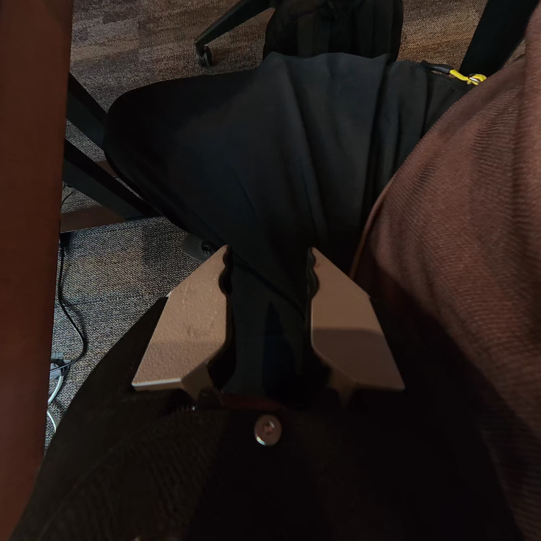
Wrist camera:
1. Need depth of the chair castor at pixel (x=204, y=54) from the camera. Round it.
88 cm
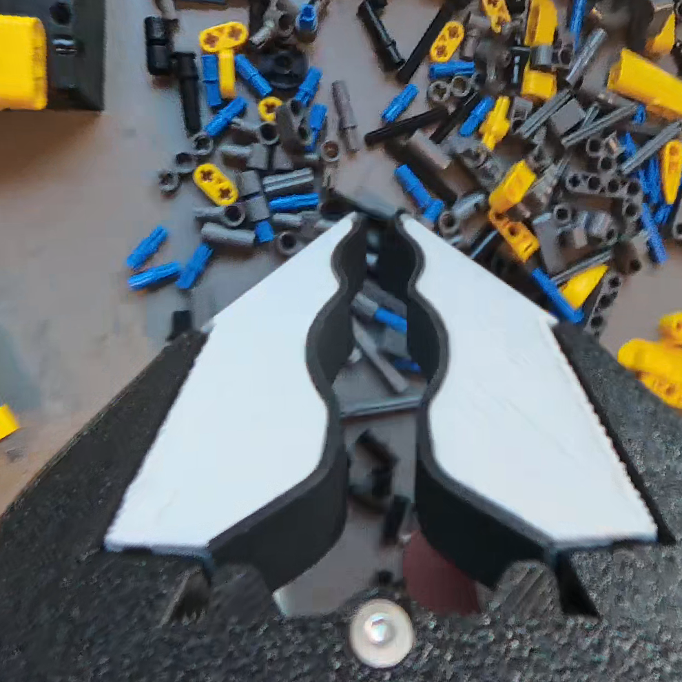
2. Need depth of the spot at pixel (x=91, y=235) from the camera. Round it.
18 cm
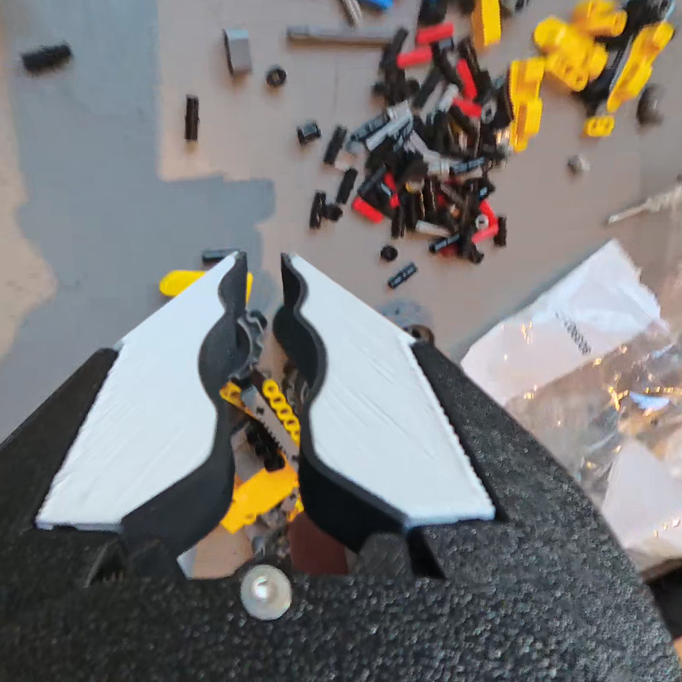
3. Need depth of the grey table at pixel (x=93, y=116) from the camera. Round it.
15 cm
